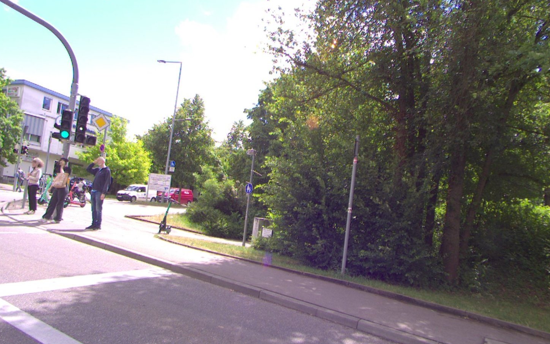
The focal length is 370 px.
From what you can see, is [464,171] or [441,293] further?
[464,171]

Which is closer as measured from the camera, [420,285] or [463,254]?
[420,285]

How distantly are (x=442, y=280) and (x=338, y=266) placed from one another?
10.4 feet

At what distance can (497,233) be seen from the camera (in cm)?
1214

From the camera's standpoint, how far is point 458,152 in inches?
369

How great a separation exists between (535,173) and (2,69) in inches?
1594

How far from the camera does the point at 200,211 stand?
2072 cm

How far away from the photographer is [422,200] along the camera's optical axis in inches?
322

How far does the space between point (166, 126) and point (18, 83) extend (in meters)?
23.4

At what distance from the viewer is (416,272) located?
8.46 m

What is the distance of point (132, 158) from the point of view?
4476 centimetres

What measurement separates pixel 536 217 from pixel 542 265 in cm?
240

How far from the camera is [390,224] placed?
27.8ft

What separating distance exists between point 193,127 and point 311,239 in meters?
21.3

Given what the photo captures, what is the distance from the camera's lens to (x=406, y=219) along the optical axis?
26.7 ft

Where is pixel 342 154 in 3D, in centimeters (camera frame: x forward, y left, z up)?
(1022, -182, 44)

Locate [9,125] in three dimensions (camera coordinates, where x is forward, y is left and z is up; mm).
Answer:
(33590, 23556, 3928)

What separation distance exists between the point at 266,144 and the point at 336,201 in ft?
59.7

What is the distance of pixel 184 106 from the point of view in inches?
1154

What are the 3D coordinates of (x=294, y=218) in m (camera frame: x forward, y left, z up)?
(8.84, -0.46, -1.07)

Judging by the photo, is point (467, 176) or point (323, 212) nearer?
point (323, 212)
